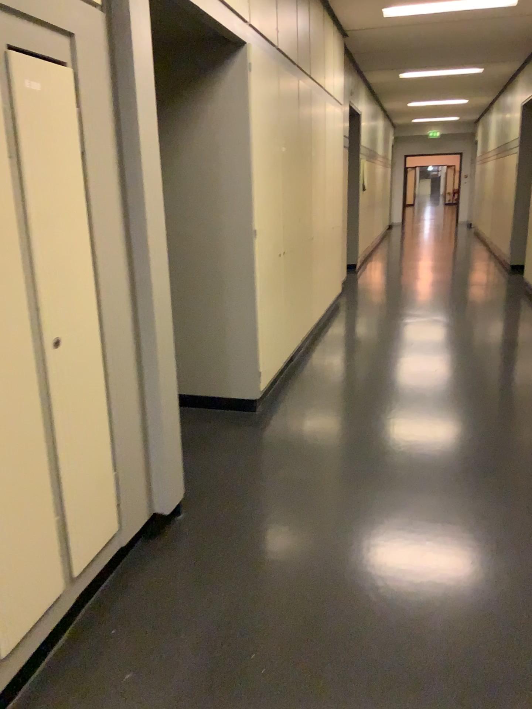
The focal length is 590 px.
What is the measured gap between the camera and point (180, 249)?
11.8 ft

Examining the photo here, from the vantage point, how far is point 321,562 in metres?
2.26

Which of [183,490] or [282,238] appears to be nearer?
[183,490]

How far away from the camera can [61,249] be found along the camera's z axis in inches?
69.5

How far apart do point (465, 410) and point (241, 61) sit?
2479 millimetres

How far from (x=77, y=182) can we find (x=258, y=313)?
200cm

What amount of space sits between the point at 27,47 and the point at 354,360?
3.55 meters

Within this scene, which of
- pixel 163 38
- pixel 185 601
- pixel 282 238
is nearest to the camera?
pixel 185 601

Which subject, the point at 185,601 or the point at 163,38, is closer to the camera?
the point at 185,601

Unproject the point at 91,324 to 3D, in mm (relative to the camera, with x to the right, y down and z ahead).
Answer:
(-573, -75, 1945)

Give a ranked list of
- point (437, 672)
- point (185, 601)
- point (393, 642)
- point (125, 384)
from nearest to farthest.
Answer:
point (437, 672) < point (393, 642) < point (185, 601) < point (125, 384)

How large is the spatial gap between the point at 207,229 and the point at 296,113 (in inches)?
63.4

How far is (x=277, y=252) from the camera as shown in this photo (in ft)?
13.4

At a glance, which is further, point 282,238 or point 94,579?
point 282,238

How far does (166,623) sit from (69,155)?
153cm

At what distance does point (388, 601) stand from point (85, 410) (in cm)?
123

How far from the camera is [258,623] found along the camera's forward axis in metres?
1.96

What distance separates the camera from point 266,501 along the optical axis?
8.89ft

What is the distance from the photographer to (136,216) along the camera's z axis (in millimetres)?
2117

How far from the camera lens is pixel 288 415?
3711mm

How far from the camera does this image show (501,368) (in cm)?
445

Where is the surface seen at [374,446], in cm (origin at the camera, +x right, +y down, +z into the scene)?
(61, 55, 327)

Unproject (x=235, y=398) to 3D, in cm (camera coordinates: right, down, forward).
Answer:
(-19, 33, 375)
